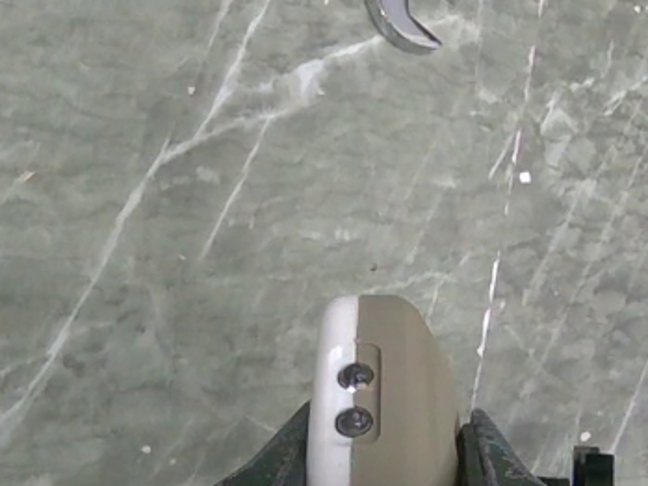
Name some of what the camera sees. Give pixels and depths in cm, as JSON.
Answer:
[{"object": "remote control", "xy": [379, 414], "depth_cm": 10.9}]

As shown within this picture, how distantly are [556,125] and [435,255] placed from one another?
9.7cm

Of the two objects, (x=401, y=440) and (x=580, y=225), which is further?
(x=580, y=225)

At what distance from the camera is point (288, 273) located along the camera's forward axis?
31.3 centimetres

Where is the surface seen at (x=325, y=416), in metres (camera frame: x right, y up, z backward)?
(0.000, -0.024, -0.110)

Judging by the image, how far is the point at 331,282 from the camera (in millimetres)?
323

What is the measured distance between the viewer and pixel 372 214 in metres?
0.332

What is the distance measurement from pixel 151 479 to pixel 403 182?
0.504 feet

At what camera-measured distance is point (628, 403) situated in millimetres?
422

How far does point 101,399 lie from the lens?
27.8 centimetres

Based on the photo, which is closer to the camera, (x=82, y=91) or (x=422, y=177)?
(x=82, y=91)

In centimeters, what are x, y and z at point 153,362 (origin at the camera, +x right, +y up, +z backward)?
(-5.8, -4.2, -28.6)

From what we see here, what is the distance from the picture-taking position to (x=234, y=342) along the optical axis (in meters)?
0.302

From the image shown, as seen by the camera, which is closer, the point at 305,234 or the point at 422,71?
the point at 305,234

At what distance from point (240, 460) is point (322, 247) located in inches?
3.46

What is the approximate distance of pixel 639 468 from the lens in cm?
43.0

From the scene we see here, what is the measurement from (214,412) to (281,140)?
0.104 meters

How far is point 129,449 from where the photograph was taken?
0.925 feet
